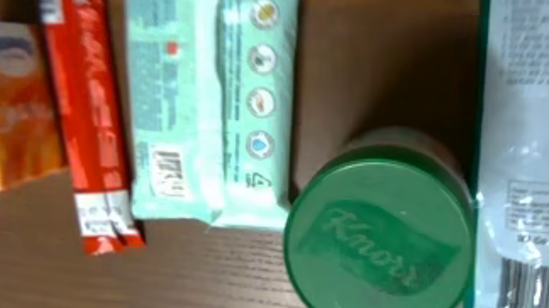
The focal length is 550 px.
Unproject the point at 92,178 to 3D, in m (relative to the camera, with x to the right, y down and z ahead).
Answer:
(-0.090, 0.013, 0.291)

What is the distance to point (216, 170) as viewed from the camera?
261 mm

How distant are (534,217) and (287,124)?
0.117 metres

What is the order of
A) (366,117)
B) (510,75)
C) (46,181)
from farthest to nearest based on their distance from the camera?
(46,181) > (366,117) > (510,75)

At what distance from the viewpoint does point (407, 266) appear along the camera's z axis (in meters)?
0.177

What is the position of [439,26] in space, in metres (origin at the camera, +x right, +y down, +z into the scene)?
(0.073, -0.056, 0.241)

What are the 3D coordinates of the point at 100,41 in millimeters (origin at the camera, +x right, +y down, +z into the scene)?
(-81, -53, 282)

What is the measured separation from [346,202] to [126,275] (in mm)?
173

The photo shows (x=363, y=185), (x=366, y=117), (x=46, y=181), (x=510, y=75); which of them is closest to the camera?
(x=363, y=185)

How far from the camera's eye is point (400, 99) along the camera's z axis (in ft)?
0.822

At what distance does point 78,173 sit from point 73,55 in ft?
0.190

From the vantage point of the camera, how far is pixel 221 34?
25.0 cm

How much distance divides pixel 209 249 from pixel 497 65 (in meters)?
0.168

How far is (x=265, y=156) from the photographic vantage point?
0.254m

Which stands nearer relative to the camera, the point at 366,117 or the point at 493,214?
the point at 493,214

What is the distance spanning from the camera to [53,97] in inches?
11.53

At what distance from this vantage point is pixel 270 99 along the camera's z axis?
0.249m

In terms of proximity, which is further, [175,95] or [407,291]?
[175,95]

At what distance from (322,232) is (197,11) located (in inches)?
4.62

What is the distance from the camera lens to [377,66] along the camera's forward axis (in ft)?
0.824

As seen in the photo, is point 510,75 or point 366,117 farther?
point 366,117

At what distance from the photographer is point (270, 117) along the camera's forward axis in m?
0.251
